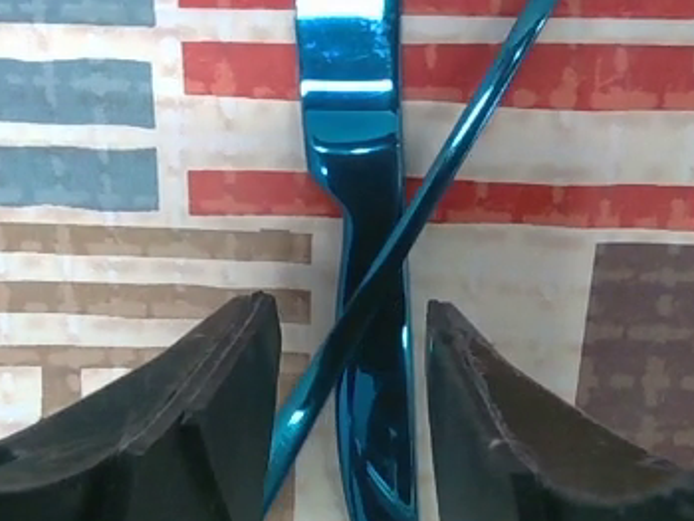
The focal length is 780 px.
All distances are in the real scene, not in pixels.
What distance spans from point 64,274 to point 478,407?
0.357ft

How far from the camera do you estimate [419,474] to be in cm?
17.5

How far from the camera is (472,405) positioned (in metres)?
0.092

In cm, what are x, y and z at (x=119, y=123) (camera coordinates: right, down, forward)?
(-4.6, -2.7, 15.5)

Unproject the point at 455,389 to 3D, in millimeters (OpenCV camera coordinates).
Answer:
(14, 17, 100)

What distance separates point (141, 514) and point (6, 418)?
0.395 ft

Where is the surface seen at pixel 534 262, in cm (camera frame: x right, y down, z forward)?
(3.8, 0.0, 15.7)

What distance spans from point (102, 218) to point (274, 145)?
1.59 inches

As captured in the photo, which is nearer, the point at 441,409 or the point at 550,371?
the point at 441,409

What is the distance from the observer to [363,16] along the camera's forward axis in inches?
5.59

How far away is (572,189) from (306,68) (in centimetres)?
5.7

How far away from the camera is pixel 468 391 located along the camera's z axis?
9.6 cm

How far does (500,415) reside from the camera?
0.089 meters

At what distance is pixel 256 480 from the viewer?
5.54 inches

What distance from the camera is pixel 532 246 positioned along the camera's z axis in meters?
0.156

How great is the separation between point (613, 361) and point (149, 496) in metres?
0.114

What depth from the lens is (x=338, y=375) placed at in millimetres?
166

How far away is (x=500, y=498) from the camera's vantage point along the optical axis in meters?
0.067

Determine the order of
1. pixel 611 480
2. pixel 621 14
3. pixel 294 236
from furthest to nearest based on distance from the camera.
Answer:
pixel 294 236
pixel 621 14
pixel 611 480

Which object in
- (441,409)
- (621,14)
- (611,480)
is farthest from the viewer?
(621,14)

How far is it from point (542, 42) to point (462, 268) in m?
0.047

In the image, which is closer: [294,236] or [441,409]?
[441,409]

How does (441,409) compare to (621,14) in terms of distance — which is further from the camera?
(621,14)
